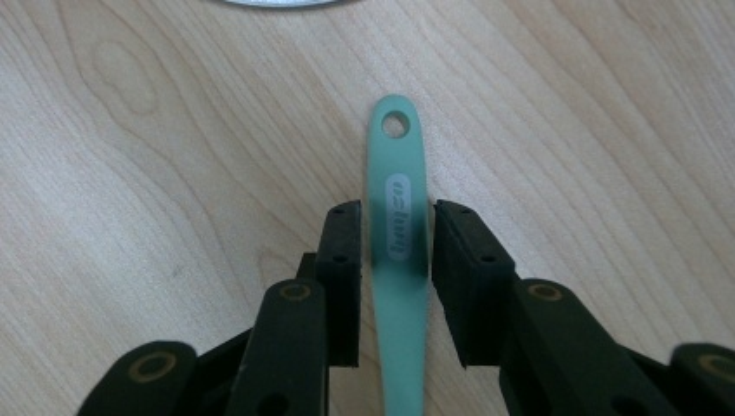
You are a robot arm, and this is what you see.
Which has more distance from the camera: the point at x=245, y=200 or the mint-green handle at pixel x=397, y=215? That's the point at x=245, y=200.
